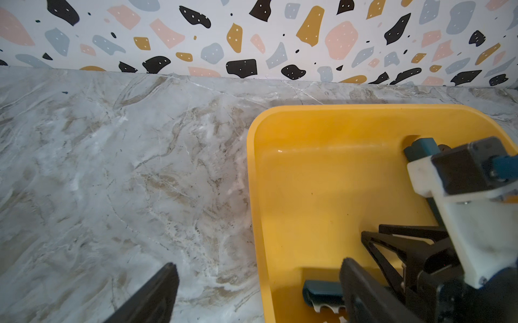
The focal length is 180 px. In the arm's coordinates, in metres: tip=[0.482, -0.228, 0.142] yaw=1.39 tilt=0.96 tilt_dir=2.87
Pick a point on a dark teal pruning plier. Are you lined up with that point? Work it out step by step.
Dark teal pruning plier: at (322, 290)
Spot straight below the gripper: (242, 270)
Gap right in the picture ~ 0.079 m
Gap up in the picture ~ -0.017 m
Picture right, in the arm's axes = (cos(yaw), sin(yaw)) = (cos(1.39), sin(1.39)) = (0.180, 0.984)
Picture up, in the arm's axes = (-sin(yaw), cos(yaw)) = (-0.984, 0.180)
Move = gap right * picture right + gap up * picture up = 0.079 * (0.180, 0.984) + (-0.017) * (-0.984, 0.180) = (0.031, 0.075) m
Goal = tip + move = (0.482, -0.228) + (0.031, 0.075) = (0.513, -0.153) m
Length of the move = sqrt(0.031**2 + 0.075**2) = 0.081 m
Lined up (within 0.02 m)? 0.081 >= 0.02, so no
